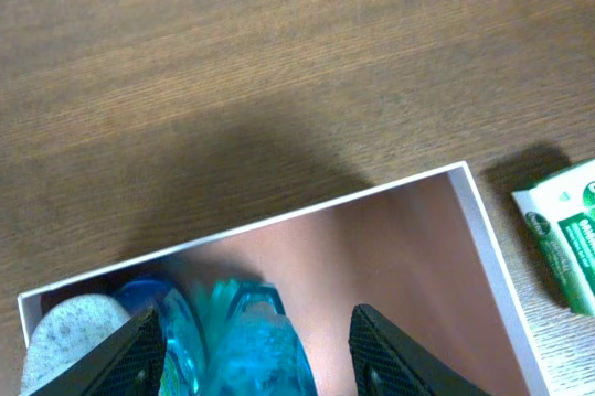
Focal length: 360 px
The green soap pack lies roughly 22.6 centimeters from the fingertips.
